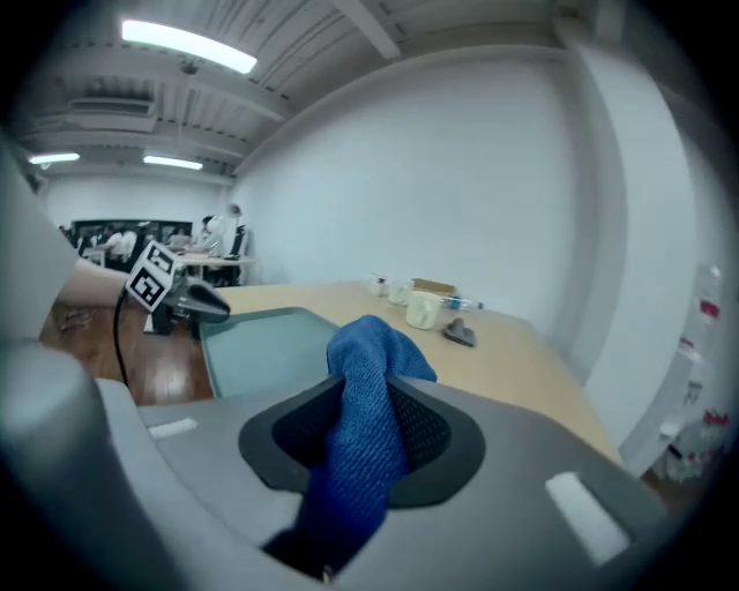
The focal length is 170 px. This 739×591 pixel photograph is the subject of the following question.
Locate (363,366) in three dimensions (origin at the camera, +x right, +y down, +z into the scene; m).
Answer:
(-0.002, 0.044, 0.095)

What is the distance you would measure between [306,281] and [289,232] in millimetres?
646

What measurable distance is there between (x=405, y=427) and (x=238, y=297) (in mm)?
555

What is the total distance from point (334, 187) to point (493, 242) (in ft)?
4.220

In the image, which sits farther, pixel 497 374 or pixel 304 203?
pixel 304 203

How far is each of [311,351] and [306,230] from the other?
162.9cm

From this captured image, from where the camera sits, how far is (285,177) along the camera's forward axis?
183.3 cm

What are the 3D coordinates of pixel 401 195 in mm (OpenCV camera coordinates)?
(219, -601, 1015)

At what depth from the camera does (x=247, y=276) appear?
2645mm

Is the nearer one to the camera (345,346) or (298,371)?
(345,346)

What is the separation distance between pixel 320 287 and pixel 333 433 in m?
0.700

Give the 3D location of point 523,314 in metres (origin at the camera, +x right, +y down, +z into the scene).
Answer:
(0.760, 0.118, 0.671)

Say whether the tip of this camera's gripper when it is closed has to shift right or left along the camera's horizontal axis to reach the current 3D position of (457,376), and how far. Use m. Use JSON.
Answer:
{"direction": "right", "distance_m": 0.150}

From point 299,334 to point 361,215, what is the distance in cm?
110.7

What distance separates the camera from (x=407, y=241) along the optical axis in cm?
102.6

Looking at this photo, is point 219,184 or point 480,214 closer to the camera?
point 480,214

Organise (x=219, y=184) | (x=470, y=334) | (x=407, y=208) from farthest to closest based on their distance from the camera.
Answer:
(x=219, y=184)
(x=407, y=208)
(x=470, y=334)

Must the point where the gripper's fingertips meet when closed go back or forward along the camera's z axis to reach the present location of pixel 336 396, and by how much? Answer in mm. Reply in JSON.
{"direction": "back", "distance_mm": 22}

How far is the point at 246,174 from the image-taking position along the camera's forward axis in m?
2.676

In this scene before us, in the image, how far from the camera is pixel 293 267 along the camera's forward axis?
1.816m

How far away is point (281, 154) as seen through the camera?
1.897 m

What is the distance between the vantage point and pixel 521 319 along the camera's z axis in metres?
0.648

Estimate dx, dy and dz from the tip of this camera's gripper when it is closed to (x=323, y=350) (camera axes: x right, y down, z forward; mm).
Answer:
(-64, 47, 170)

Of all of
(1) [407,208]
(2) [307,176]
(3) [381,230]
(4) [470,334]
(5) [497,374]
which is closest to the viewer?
(5) [497,374]

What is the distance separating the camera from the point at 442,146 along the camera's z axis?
0.806 m

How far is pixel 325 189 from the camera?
1440 millimetres

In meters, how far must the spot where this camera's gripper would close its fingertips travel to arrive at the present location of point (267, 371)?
0.164
